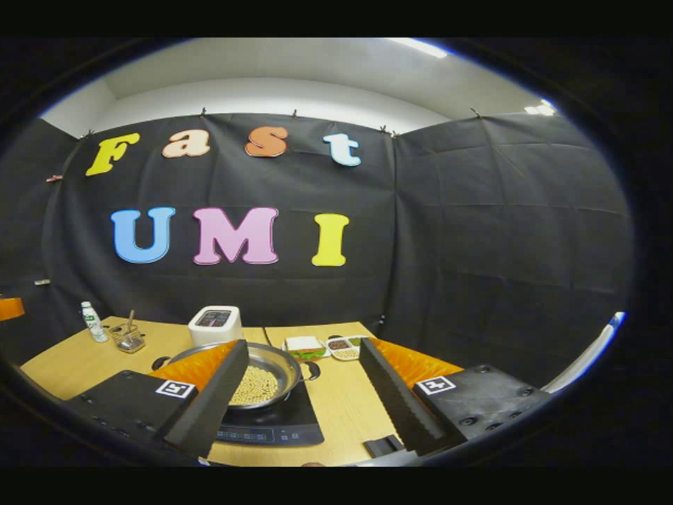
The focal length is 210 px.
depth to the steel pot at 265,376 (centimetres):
39.9
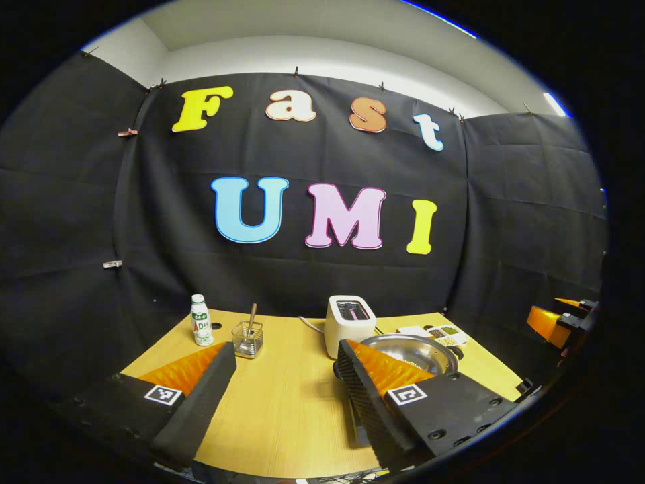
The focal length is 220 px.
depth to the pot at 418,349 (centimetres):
49.8
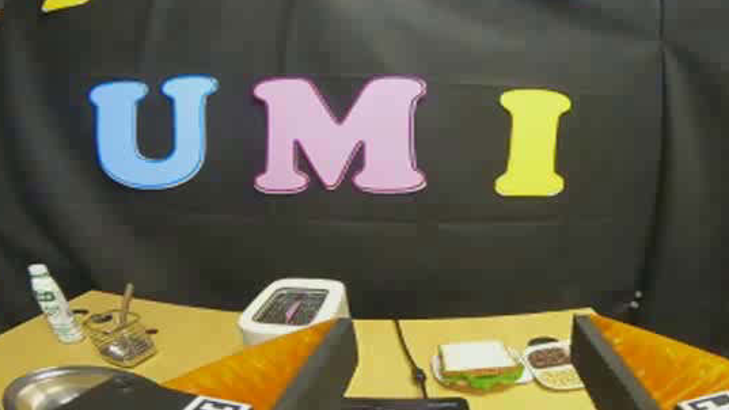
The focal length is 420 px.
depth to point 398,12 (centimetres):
84.7
